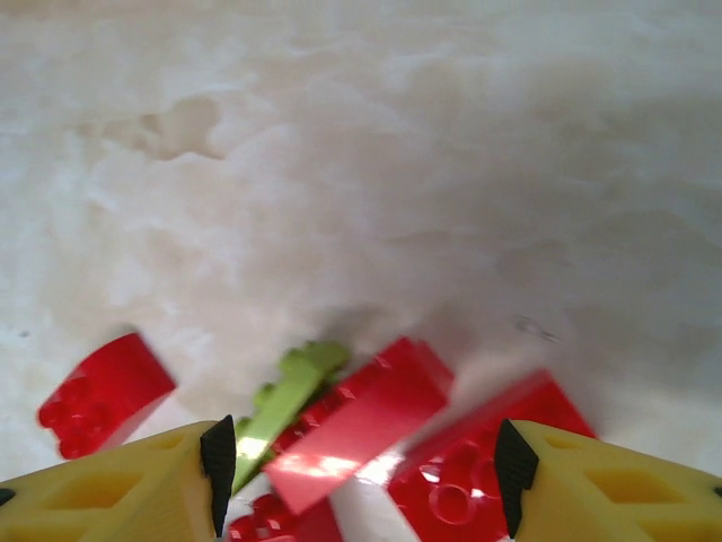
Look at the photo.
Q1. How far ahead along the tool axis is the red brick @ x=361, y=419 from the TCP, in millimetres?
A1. 34 millimetres

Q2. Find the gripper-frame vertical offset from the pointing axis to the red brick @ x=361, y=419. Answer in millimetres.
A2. down by 26 millimetres

